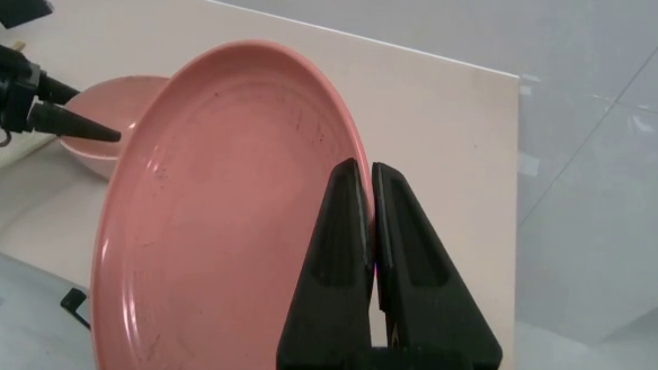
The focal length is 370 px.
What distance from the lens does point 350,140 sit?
132 mm

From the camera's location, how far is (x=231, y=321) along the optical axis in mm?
174

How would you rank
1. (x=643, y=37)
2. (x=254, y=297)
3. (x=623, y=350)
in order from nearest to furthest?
(x=254, y=297), (x=643, y=37), (x=623, y=350)

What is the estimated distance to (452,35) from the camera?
0.661 m

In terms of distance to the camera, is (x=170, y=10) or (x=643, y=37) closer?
(x=643, y=37)

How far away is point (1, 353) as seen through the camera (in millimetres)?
998

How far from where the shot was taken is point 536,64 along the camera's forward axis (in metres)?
0.647

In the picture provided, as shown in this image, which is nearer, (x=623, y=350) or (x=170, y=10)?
(x=170, y=10)

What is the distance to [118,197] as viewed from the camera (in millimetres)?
215

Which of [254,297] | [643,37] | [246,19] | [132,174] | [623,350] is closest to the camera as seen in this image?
[254,297]

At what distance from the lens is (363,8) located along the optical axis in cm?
68.1

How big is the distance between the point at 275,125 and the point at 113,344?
13.8 centimetres

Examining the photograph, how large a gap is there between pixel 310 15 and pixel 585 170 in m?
0.654

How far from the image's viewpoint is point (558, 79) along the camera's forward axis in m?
0.651

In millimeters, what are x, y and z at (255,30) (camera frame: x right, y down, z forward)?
(-144, -301, 722)

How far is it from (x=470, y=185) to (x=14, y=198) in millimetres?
546

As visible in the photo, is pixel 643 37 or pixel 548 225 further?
pixel 548 225

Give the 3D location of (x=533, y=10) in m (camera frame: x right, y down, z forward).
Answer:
(0.333, -0.285, 0.590)

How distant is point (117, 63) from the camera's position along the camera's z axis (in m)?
0.615

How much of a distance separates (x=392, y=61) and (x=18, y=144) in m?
0.577

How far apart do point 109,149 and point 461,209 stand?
1.404 feet

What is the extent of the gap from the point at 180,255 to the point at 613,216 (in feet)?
3.139

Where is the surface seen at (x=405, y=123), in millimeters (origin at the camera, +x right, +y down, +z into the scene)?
(120, -98, 581)
